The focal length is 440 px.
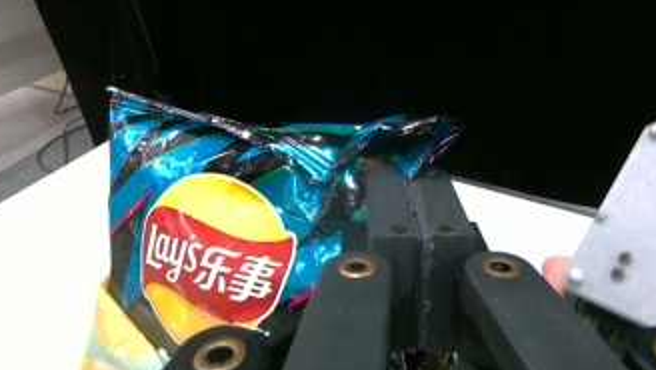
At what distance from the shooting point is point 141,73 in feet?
4.52

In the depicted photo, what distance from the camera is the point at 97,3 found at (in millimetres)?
1223

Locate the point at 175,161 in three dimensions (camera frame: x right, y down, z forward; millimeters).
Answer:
(-47, -8, 138)

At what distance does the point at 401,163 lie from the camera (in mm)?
120

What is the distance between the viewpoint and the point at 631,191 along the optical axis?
6.33 inches

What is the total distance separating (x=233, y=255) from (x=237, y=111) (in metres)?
1.45

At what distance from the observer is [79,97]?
1.31 metres

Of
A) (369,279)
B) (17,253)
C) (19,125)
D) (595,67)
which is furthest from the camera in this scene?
(19,125)

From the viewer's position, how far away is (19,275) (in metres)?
0.36

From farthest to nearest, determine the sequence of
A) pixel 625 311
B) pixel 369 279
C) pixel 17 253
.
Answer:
pixel 17 253, pixel 625 311, pixel 369 279

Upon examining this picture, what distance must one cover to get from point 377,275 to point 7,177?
1.80 meters

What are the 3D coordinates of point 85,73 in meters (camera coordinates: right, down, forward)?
(-0.697, -0.324, 1.293)

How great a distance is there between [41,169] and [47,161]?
52 mm

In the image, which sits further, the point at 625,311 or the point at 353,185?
the point at 625,311

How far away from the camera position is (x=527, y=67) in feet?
3.31

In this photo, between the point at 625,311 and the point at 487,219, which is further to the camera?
the point at 487,219

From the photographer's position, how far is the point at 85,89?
4.319 ft

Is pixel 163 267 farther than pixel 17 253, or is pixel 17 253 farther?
pixel 17 253

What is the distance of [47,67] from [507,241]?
5.720ft

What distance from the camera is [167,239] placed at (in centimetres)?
13.3

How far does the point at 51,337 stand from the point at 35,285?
56 mm

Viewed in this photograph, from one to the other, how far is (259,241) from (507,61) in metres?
1.06

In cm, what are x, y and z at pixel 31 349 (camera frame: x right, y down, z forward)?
(-19.7, 10.9, 30.9)
